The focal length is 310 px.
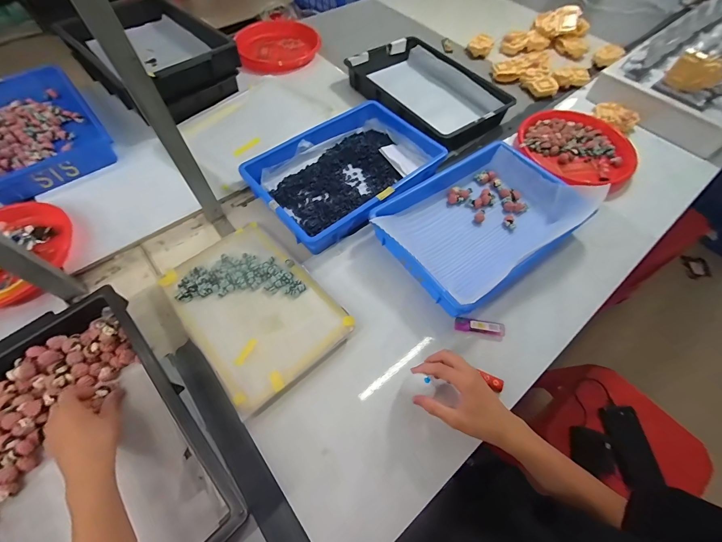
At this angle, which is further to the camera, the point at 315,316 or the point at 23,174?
the point at 23,174

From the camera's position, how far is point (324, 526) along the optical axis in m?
0.38

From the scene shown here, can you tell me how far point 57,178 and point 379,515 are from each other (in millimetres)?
852

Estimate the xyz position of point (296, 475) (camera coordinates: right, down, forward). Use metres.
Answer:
(-0.084, 0.267, 0.405)

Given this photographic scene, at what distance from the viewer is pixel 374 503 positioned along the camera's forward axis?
1.289 feet

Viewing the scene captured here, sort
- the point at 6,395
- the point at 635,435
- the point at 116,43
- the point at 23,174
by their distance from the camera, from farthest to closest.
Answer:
1. the point at 635,435
2. the point at 23,174
3. the point at 6,395
4. the point at 116,43

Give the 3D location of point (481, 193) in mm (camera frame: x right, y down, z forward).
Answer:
(252, -161, 646)

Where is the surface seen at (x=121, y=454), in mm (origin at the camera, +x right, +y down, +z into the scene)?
(-304, 234, 394)

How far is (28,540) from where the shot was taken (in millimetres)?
360

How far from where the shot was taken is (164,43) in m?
0.83

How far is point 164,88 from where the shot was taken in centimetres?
68.1

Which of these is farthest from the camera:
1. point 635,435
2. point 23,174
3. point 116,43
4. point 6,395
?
point 635,435

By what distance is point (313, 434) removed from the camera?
1.408 feet

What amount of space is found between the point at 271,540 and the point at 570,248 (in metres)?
0.68

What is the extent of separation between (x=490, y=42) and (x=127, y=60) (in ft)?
3.21

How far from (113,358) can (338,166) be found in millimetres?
538

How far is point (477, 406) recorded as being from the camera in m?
0.38

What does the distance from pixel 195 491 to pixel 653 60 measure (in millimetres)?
1295

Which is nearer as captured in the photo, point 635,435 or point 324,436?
point 324,436

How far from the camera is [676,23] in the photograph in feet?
2.61

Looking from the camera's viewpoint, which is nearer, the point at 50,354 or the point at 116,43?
the point at 116,43

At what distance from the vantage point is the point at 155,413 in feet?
1.45

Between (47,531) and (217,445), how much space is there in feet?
0.65
